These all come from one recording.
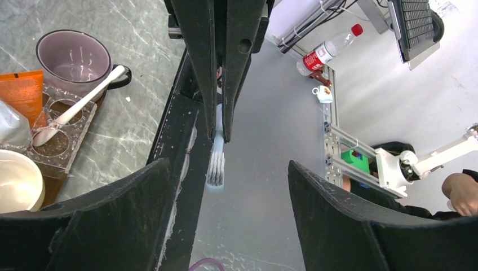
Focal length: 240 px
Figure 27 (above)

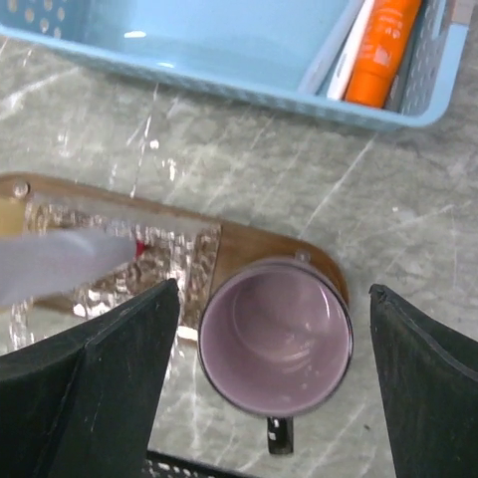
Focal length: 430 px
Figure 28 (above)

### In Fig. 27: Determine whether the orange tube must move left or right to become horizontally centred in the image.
Right.

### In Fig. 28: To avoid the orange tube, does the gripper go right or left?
Left.

